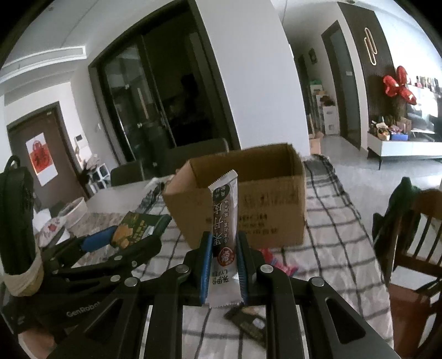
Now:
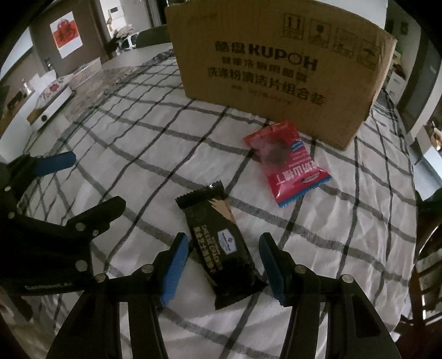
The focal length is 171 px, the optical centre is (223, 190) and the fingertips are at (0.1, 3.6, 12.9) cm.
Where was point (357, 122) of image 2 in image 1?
[301, 228]
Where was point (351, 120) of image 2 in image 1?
[298, 229]
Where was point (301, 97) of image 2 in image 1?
[265, 233]
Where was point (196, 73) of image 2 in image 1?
[194, 235]
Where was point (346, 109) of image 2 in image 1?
[292, 226]
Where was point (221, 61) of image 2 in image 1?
[211, 228]
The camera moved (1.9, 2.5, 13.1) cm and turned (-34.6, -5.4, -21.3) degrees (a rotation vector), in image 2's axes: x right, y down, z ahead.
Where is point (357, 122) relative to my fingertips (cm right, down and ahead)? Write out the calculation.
Same point in image 1: (301, 228)
Lens distortion: too large to triangulate
Depth ≈ 11.7 cm
Right of the camera ≈ 13.0 cm
Down from the camera ≈ -6.6 cm
Offset = (right, down, depth) - fingertips = (13.0, -6.6, 11.7) - (0.1, 3.6, 12.9) = (12.9, -10.2, -1.2) cm
Would closing now pinch that exact spot? no
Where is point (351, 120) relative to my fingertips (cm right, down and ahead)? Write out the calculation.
Same point in image 1: (298, 229)
Lens distortion: too large to triangulate
Depth ≈ 12.1 cm
Right of the camera ≈ 12.5 cm
Down from the camera ≈ -6.8 cm
Offset = (right, down, depth) - fingertips = (12.5, -6.8, 12.1) - (0.1, 3.6, 12.9) = (12.4, -10.4, -0.8) cm
Would closing now pinch that exact spot? no
